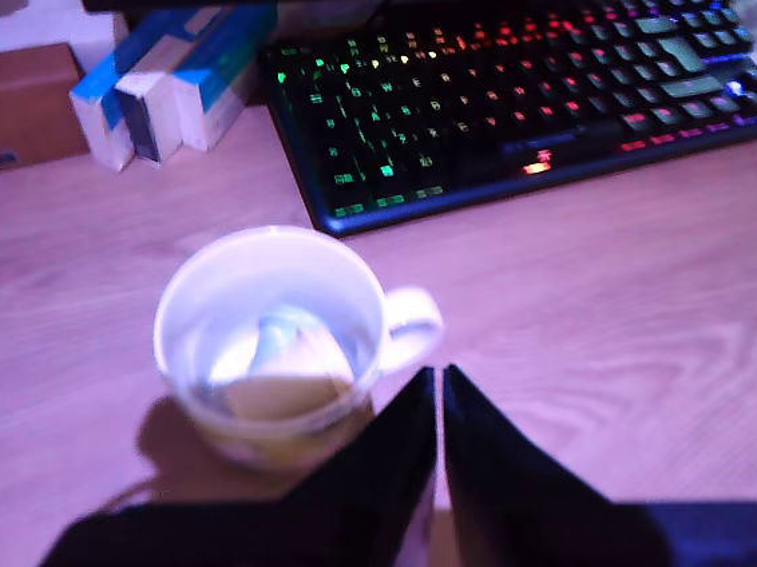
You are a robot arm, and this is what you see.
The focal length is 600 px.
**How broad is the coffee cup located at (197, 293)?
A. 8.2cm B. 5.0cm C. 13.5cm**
A

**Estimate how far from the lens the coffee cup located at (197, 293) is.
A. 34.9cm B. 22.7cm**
B

